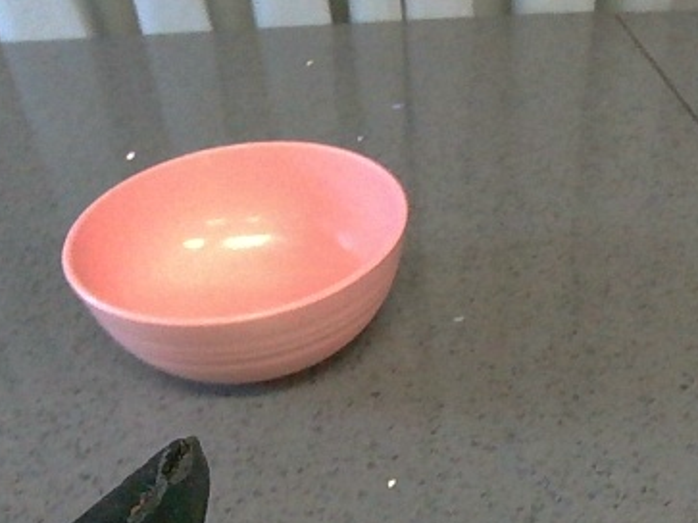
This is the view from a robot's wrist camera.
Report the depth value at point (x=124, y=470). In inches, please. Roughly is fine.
Roughly 11 in.
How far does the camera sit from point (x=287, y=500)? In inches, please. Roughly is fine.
Roughly 10 in.
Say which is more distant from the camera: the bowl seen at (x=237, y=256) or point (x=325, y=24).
Point (x=325, y=24).
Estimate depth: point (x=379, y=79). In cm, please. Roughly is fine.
Roughly 57 cm.
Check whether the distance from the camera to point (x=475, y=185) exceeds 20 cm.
Yep.
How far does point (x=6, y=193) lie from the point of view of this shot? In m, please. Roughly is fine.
Roughly 0.46 m.
